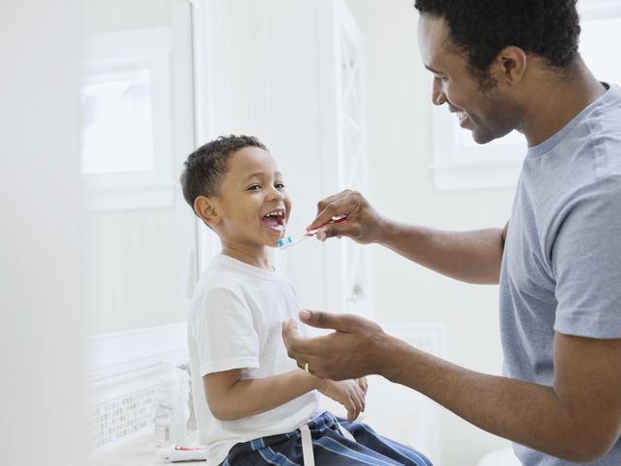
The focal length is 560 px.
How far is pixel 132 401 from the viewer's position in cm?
148

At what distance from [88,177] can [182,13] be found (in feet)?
2.46

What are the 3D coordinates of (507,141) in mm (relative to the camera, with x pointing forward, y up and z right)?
(2515, 407, 875)

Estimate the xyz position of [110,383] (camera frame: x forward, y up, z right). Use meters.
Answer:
(1.40, -0.37, -0.50)

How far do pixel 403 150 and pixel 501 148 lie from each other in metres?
0.43

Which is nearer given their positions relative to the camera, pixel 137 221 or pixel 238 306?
pixel 238 306

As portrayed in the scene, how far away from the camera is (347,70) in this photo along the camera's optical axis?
2384 mm

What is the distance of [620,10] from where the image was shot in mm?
2398

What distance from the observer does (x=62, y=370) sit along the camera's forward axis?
0.41m

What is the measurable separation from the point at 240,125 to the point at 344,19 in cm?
61

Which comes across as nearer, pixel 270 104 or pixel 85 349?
pixel 85 349

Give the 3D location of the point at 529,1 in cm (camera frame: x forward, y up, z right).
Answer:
(88, 36, 34)

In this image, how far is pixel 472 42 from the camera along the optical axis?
90cm

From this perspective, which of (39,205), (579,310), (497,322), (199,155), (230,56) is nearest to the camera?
(39,205)

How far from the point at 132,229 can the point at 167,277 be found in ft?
0.73

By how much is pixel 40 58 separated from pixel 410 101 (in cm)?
234

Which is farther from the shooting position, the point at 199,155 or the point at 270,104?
the point at 270,104

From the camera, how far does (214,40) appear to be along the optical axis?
1.99 meters

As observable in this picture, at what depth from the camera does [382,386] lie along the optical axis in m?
2.12

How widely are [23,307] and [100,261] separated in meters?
1.02

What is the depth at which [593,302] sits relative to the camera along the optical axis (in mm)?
729

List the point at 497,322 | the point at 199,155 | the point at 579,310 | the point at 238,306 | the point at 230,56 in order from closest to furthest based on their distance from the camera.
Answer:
the point at 579,310, the point at 238,306, the point at 199,155, the point at 230,56, the point at 497,322

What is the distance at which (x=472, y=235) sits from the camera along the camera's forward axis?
1415 mm
